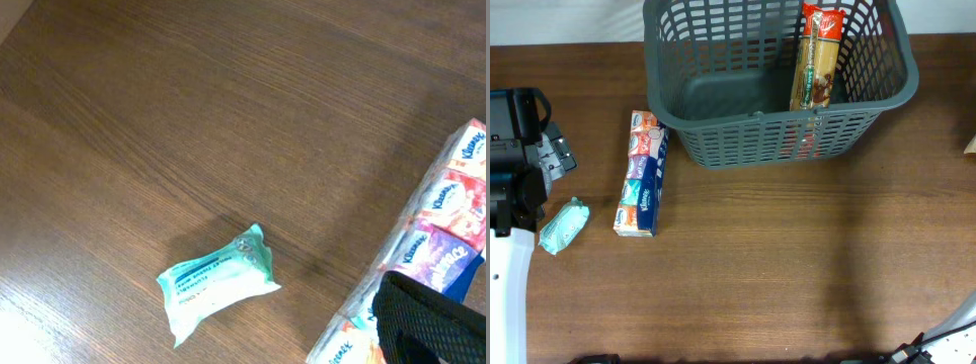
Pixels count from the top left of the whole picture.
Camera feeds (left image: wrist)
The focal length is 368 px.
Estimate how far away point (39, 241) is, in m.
0.428
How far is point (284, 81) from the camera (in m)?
0.431
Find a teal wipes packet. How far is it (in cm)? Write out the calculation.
Location: (215, 279)
Opposite edges: (166, 311), (271, 251)
Apparent size = √((271 - 166)² + (311 - 251)²) = 121 px
True size ≈ 11.5 cm
Depth = focal length × true size / apparent size = 368 × 11.5 / 121 = 35.0 cm
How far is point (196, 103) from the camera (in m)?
0.443
